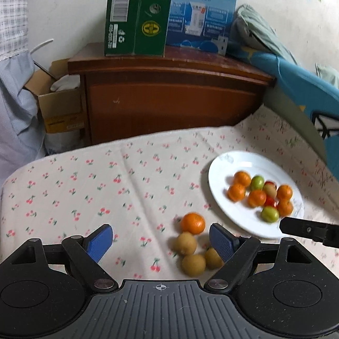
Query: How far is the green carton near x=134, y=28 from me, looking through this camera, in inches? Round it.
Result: 11
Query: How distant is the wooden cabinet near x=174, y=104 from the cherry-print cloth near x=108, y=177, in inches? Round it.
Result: 9
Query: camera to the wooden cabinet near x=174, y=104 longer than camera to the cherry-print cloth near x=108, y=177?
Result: Yes.
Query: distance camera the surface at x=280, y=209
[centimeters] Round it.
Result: 29
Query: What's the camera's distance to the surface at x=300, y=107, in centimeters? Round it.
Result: 37
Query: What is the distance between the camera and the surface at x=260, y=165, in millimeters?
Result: 389
